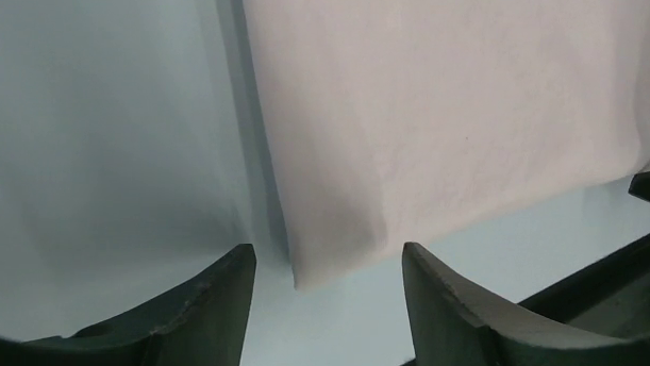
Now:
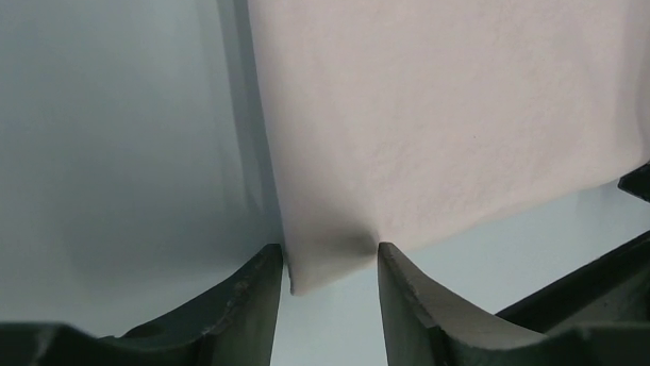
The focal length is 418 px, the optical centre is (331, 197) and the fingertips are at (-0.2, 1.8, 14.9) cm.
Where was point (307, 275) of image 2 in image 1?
[311, 271]
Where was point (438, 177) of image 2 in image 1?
[436, 178]
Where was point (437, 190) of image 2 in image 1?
[435, 191]
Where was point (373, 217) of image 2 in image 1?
[372, 214]
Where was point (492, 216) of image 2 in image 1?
[491, 215]
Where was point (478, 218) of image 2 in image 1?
[476, 218]
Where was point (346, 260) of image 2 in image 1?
[351, 257]
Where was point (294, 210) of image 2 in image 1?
[296, 206]
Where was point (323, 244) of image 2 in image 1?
[328, 240]
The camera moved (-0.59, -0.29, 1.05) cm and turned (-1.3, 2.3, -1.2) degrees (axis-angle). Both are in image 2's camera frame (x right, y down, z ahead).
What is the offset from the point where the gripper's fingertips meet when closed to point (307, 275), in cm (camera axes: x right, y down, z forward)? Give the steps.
Same point in image 1: (311, 271)
Lens distortion: small
With the camera's turn undone = (311, 271) rotated by (1.3, -2.3, 1.2) degrees = (293, 261)
Disparity in x = 293 - 307 = -14 px
Pixels from centre = 293 - 331 = -38 px
Depth = (focal length · move right - pixels from centre · move ahead) / disparity = (418 · (-0.59) - (-38) · 1.05) / (-14) = (-246.62 - (-39.9)) / (-14) = -206.72 / (-14) = 14.8 cm
Right of the camera = (x - centre x) · depth / focal length = (307 - 331) · 14.8 / 418 = -0.8 cm
Down from the camera = (y - centre y) · depth / focal length = (275 - 197) · 14.8 / 418 = 2.8 cm
Offset = (right, down, depth) - fingertips = (-0.8, 2.8, 14.8) - (-0.2, 1.8, 14.9) = (-0.6, 1.0, -0.1) cm
Between the fingers? yes
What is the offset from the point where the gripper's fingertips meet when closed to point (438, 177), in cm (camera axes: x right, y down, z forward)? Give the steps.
Same point in image 1: (436, 178)
Lens distortion: small
With the camera's turn undone = (436, 178) rotated by (1.3, -2.3, 1.2) degrees = (419, 171)
Disparity in x = 419 - 438 = -19 px
Pixels from centre = 419 - 331 = 88 px
Depth = (focal length · move right - pixels from centre · move ahead) / disparity = (418 · (-0.59) - 88 · 1.05) / (-19) = (-246.62 - 92.4) / (-19) = -339.02 / (-19) = 17.8 cm
Right of the camera = (x - centre x) · depth / focal length = (438 - 331) · 17.8 / 418 = 4.6 cm
Down from the camera = (y - centre y) · depth / focal length = (177 - 197) · 17.8 / 418 = -0.9 cm
Offset = (right, down, depth) - fingertips = (4.6, -0.9, 17.8) - (-0.2, 1.8, 14.9) = (4.8, -2.7, 2.9) cm
Between the fingers? no
